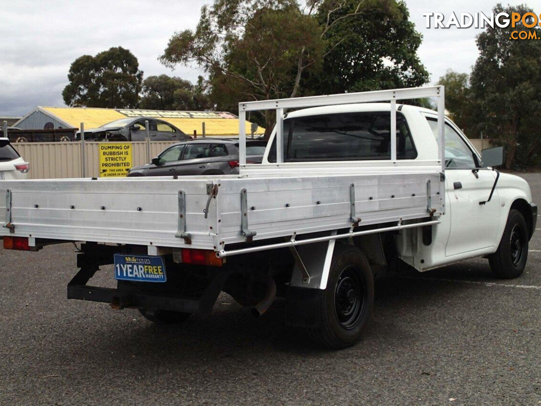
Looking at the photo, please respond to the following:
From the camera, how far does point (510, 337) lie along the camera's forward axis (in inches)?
205

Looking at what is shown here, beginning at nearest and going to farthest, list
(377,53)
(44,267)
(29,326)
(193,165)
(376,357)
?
(376,357), (29,326), (44,267), (193,165), (377,53)

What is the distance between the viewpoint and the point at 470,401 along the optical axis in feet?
12.8

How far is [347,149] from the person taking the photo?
20.8ft

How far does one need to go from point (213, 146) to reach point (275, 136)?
8.54 m

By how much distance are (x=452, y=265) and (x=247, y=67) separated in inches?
688

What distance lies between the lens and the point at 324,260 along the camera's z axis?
4.70 m

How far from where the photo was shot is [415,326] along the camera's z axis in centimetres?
565

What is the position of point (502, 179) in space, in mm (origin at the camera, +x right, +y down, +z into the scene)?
(2531, -261, 7249)

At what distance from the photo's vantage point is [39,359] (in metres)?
4.84

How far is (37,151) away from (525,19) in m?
31.1

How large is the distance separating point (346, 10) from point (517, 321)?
84.8 ft

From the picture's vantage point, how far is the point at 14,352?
5011 mm

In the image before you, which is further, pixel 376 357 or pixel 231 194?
pixel 376 357

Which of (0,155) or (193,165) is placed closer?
(0,155)

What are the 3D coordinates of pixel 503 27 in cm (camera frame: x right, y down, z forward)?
(1328, -1000, 3781)

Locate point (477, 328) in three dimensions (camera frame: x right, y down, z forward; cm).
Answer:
(172, 104, 554)

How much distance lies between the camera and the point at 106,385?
4257 mm

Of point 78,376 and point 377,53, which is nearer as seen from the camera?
point 78,376

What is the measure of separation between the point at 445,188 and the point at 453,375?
210cm

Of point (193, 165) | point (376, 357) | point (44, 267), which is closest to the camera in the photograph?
point (376, 357)

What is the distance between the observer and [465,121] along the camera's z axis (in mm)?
45309

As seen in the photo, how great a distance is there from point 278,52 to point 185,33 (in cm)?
343
